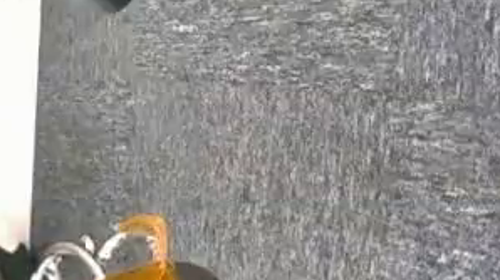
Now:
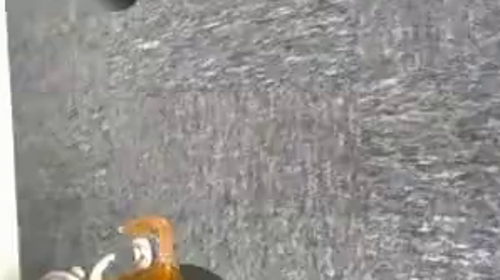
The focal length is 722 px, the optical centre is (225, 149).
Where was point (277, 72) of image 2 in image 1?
[312, 78]
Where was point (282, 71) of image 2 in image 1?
[317, 77]
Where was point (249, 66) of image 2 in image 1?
[283, 66]
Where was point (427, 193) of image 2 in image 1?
[449, 225]
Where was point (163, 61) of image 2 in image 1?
[196, 46]
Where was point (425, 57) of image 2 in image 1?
[466, 88]
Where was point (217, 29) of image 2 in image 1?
[255, 23]
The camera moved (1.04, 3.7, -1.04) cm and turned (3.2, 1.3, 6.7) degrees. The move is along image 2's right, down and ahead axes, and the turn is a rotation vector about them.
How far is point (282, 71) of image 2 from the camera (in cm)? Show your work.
Same point in image 1: (317, 77)
Lens distortion: small
Corrected for the turn = (317, 77) rotated by (-3.2, -1.3, -6.7) degrees = (293, 108)
Disparity in y = 108 - 71 = 37 px
Pixels from centre = 108 - 149 = -41 px
Depth = (focal length * move down - pixels from centre * move ahead) / disparity = (722 * 3.7 - (-41) * (-1.04)) / 37 = (2671.4 - 42.64) / 37 = 2628.76 / 37 = 71.0 cm
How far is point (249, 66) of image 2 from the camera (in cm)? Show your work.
Same point in image 1: (283, 66)
Lens distortion: small
Corrected for the turn = (283, 66) rotated by (-3.2, -1.3, -6.7) degrees = (259, 101)
Disparity in y = 101 - 66 = 35 px
Pixels from centre = 101 - 149 = -48 px
Depth = (focal length * move down - pixels from centre * move ahead) / disparity = (722 * 3.7 - (-48) * (-1.04)) / 35 = (2671.4 - 49.92) / 35 = 2621.48 / 35 = 74.9 cm
